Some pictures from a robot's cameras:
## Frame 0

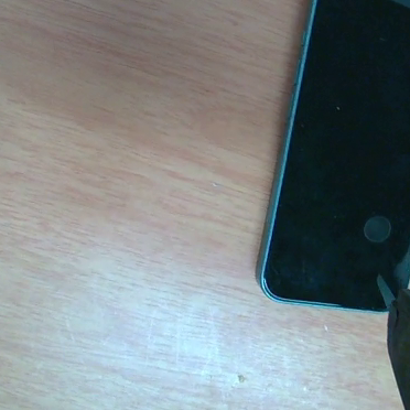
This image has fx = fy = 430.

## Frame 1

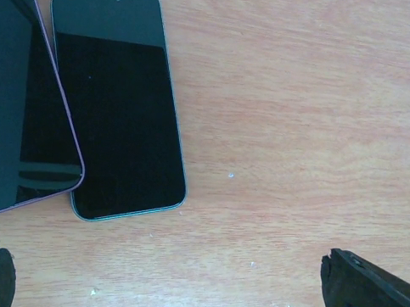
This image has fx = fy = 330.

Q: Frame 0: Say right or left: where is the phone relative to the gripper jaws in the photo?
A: right
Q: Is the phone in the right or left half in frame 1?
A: left
